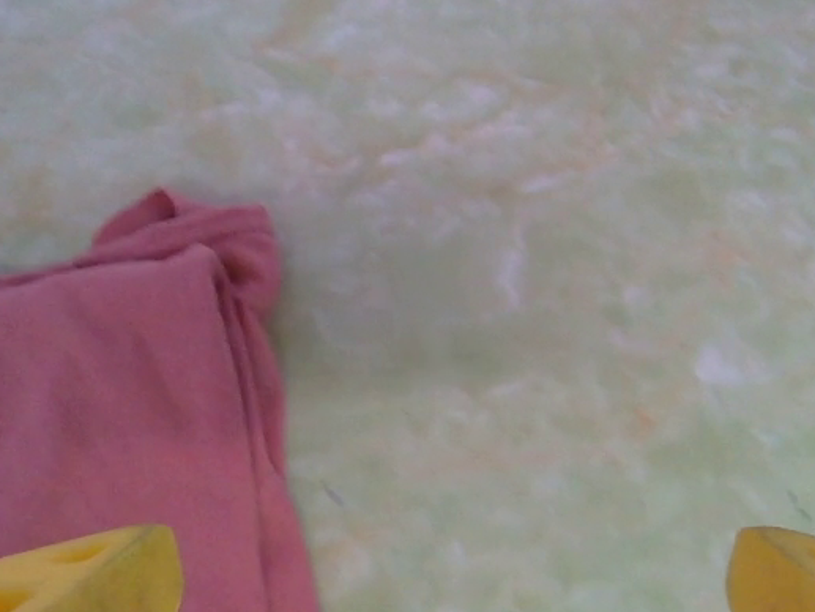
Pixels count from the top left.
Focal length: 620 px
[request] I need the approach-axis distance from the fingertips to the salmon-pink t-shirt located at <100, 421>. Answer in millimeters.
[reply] Roughly 112mm ahead of the tips.
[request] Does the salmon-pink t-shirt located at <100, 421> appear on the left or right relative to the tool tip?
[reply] Confirmed: left.
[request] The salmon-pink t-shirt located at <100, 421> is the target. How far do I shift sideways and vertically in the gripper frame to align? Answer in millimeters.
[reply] Move 132mm to the left and 72mm down.
